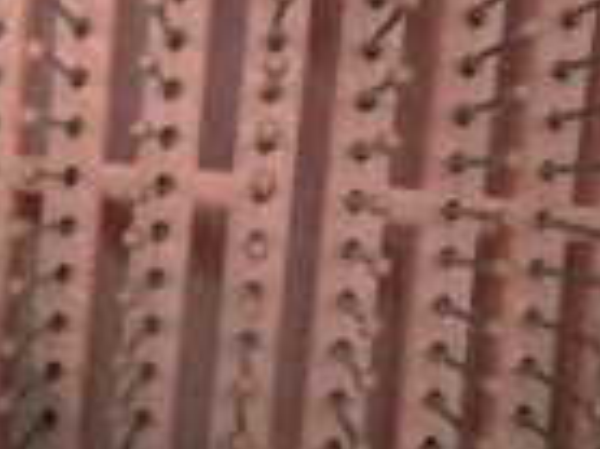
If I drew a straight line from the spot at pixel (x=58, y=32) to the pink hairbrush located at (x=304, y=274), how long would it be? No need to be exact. That's roughly 3cm.
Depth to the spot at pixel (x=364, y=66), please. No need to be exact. The spot at pixel (x=364, y=66) sits about 9cm away.
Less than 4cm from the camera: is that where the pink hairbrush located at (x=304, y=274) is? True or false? false
